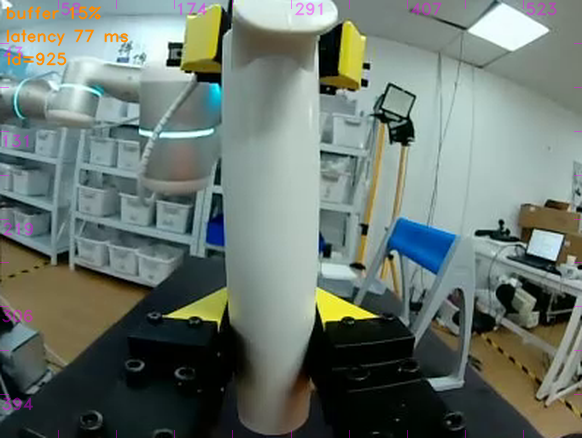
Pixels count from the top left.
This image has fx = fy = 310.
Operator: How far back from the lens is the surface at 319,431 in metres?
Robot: 0.33 m
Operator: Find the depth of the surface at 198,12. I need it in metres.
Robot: 2.48 m
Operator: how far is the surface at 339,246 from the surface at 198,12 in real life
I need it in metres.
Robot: 2.68 m
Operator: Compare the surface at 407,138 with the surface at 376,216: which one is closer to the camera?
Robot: the surface at 407,138
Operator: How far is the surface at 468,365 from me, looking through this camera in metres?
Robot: 0.49 m
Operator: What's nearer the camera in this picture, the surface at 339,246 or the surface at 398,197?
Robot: the surface at 398,197
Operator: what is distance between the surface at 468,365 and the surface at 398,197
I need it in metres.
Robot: 1.98 m
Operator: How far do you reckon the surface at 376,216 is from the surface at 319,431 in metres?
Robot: 2.55 m
